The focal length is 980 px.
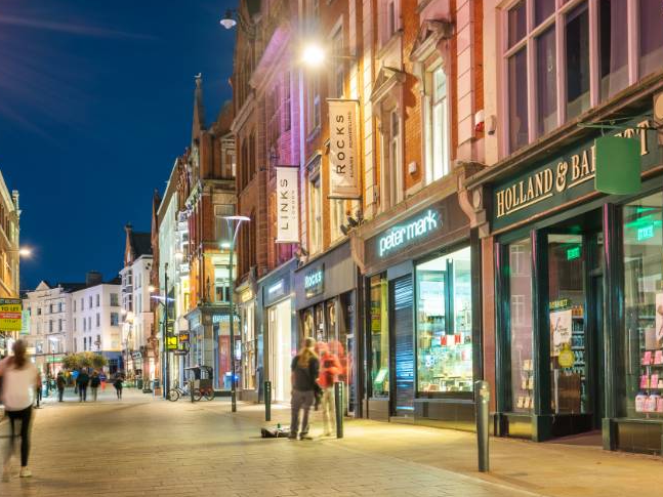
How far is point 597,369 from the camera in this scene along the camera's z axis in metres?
15.3

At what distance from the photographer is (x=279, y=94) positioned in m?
36.4

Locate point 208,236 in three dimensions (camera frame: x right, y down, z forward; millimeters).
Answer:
(-7488, -749, 59354)

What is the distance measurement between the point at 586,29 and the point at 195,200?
5083 cm

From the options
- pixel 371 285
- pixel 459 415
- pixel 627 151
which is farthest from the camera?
pixel 371 285

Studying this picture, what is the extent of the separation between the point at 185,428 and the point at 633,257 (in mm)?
11903

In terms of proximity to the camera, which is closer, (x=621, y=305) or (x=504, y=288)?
(x=621, y=305)

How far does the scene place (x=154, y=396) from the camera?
202ft

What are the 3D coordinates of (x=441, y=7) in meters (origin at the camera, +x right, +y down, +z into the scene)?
(2.17, -4.77, 19.31)

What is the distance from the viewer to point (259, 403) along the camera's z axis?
3763cm

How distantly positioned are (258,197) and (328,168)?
11.0 m

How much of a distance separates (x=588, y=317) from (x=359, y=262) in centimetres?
967

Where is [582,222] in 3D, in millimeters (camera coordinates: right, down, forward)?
(3788, -387, 14720)

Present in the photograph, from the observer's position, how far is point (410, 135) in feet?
70.0

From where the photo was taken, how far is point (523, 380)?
16137 mm

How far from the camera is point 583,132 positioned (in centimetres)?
1338

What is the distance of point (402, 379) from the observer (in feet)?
72.0

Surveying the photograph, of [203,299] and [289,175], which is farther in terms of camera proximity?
[203,299]

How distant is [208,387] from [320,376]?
2901 cm

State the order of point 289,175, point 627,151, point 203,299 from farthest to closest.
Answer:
1. point 203,299
2. point 289,175
3. point 627,151

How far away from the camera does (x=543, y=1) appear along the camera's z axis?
1554 cm

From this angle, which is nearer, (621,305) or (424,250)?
(621,305)

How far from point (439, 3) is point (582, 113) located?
673 cm
